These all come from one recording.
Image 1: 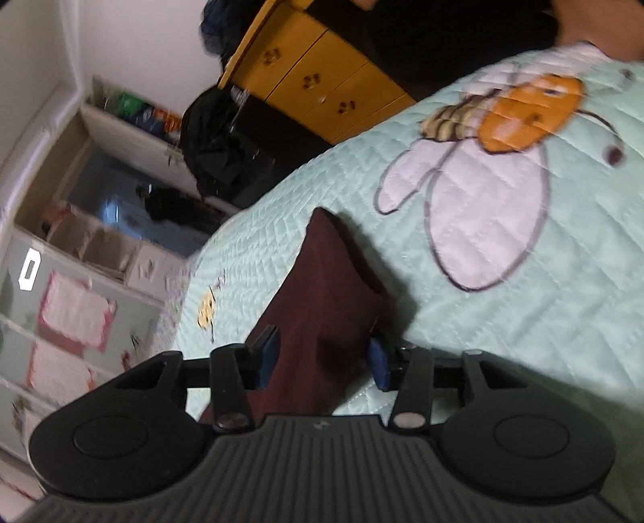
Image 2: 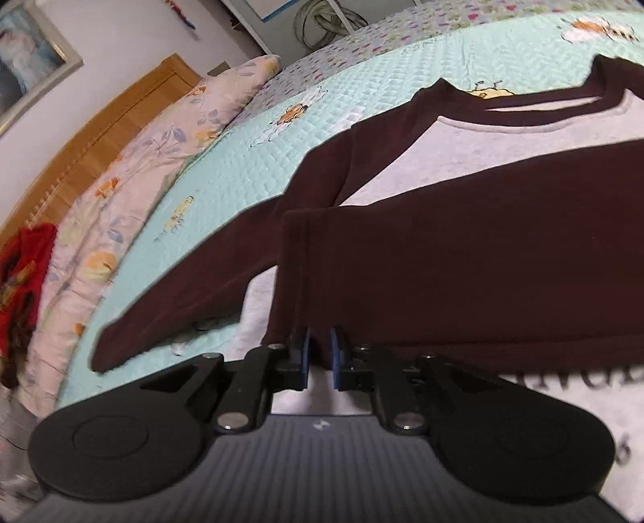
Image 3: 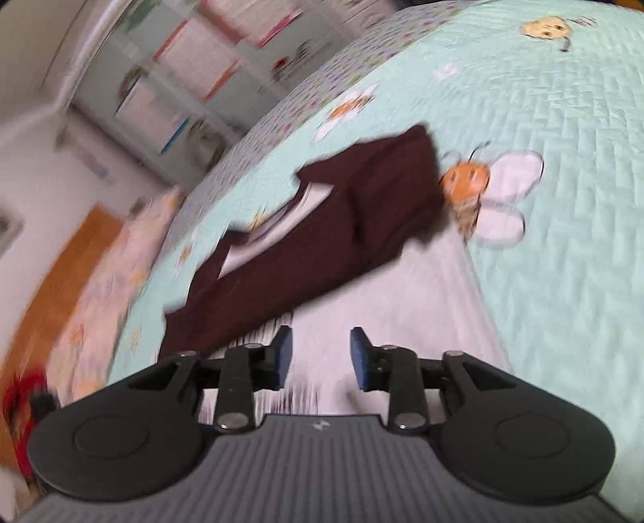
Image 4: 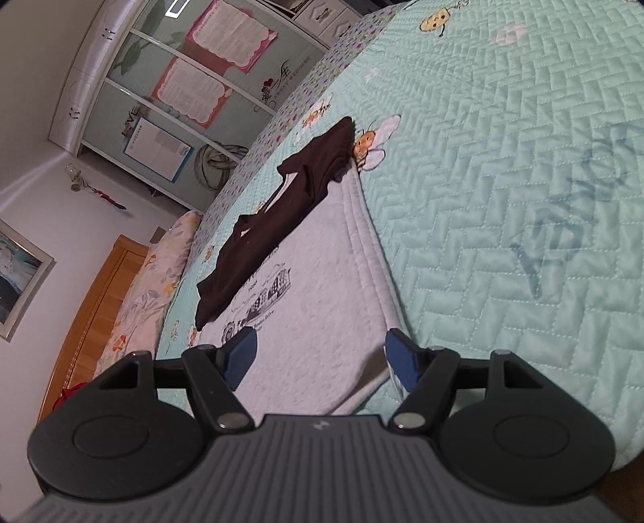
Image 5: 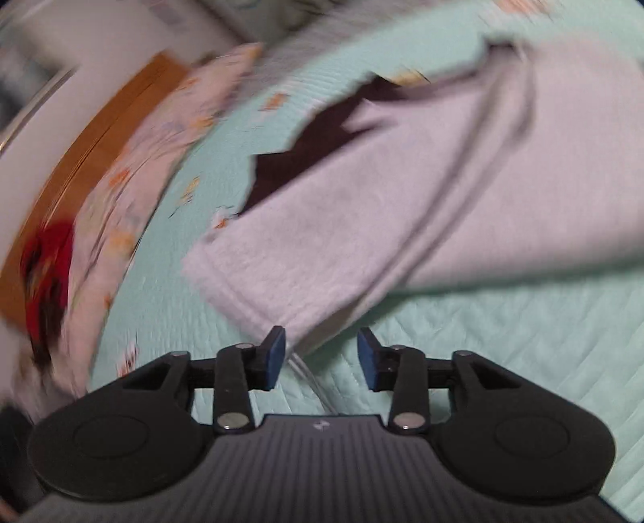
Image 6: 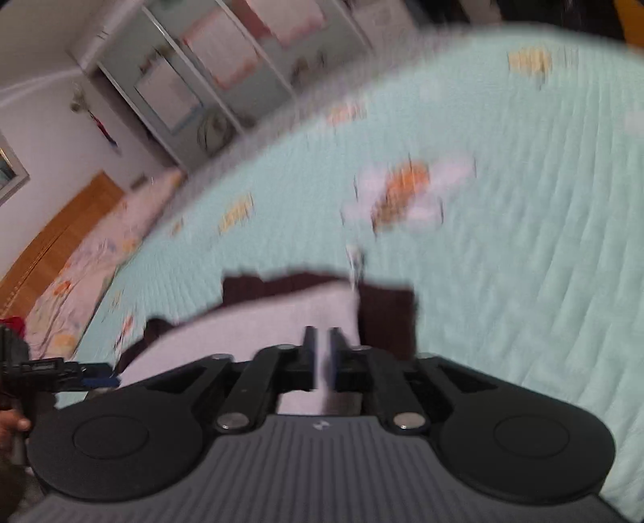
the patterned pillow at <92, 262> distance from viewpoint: 1.05 metres
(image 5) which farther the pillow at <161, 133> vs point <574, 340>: the pillow at <161, 133>
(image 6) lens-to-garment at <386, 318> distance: 0.17 metres
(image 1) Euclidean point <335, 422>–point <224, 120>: 1.64 metres
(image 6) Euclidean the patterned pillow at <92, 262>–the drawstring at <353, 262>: 1.32 metres
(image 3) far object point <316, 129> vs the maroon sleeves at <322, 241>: point <316, 129>
